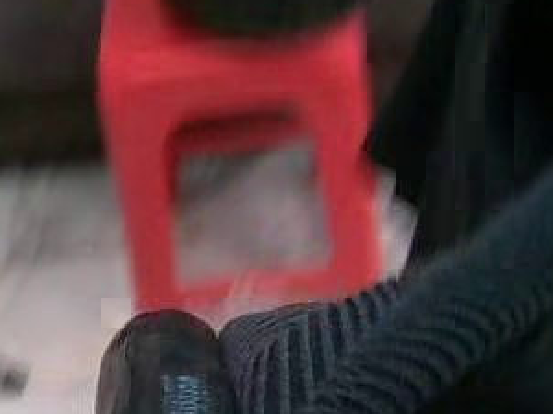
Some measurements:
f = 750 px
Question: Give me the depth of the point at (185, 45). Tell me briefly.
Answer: In camera coordinates, the point at (185, 45) has a depth of 80.8 cm.

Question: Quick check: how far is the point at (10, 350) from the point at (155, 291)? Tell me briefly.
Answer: As the crow flies, the point at (10, 350) to the point at (155, 291) is 24.1 cm.

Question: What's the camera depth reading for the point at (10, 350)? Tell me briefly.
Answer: The point at (10, 350) appears at a camera distance of 96.3 cm.

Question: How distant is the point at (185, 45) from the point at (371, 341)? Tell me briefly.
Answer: Between the point at (371, 341) and the point at (185, 45), the distance is 76.7 cm.

